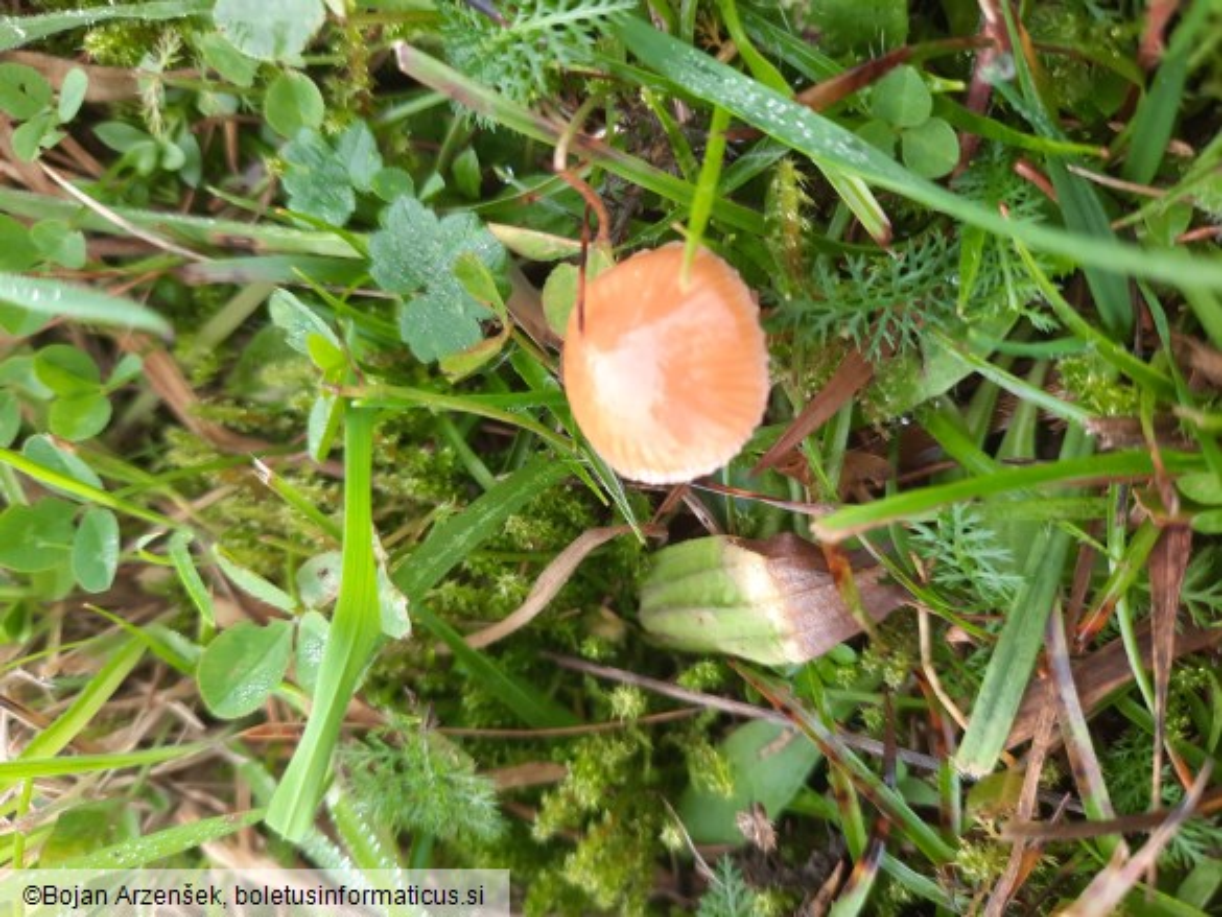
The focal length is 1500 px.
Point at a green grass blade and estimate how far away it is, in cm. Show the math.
Position in the image: (339, 646)
Endpoints: (297, 838), (372, 412)
Apparent span = √((372 − 297)² + (838 − 412)²) = 433 px
Actual span ≈ 4.9 cm
Depth = focal length × actual span / apparent span = 1500 × 4.9 / 433 = 17.0 cm
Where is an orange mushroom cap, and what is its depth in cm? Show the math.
Position in the image: (667, 366)
Endpoints: (663, 483), (673, 243)
Apparent span = √((673 − 663)² + (483 − 243)²) = 240 px
Actual span ≈ 2.5 cm
Depth = focal length × actual span / apparent span = 1500 × 2.5 / 240 = 15.6 cm
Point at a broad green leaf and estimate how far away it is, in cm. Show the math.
Position in the image: (433, 272)
Endpoints: (412, 199), (452, 351)
Apparent span = √((452 − 412)² + (351 − 199)²) = 157 px
Actual span ≈ 1.9 cm
Depth = focal length × actual span / apparent span = 1500 × 1.9 / 157 = 18.2 cm
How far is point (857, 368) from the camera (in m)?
0.175
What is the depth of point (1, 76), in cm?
18.8
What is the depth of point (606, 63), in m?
0.169
